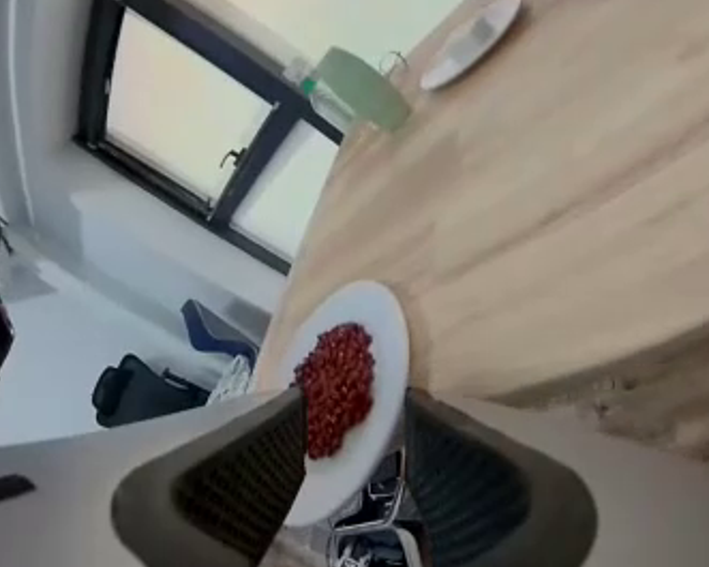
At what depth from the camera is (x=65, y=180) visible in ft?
3.924

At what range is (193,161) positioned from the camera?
52.71 inches

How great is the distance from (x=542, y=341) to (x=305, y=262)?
1.057ft

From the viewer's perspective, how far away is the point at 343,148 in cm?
57.4

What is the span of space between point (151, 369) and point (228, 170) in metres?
1.444

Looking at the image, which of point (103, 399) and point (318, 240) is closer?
point (318, 240)

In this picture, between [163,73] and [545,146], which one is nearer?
[545,146]

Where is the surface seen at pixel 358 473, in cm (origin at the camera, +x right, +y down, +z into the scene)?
(0.2, 8.4, 13.5)

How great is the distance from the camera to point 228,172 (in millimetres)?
1369

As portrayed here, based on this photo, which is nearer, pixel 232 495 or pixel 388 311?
pixel 232 495

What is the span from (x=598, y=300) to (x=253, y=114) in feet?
4.222

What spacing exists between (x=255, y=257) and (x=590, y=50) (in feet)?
5.665

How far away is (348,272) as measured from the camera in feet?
0.899

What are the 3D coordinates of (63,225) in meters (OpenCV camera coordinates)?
(-1.589, -0.258, 1.397)

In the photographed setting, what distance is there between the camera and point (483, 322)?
5.27 inches

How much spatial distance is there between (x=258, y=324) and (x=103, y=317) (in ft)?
3.455

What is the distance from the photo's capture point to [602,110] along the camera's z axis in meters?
0.119

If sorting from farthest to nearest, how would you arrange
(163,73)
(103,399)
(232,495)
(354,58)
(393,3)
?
(103,399) > (163,73) > (393,3) > (354,58) > (232,495)

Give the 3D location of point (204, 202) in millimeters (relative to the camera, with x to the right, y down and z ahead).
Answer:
(-777, -404, 1544)

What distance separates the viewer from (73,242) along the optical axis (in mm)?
1506

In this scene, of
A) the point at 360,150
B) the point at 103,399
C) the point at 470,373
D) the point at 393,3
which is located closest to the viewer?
the point at 470,373

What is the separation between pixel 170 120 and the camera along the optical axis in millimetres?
1164

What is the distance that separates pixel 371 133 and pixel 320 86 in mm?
123
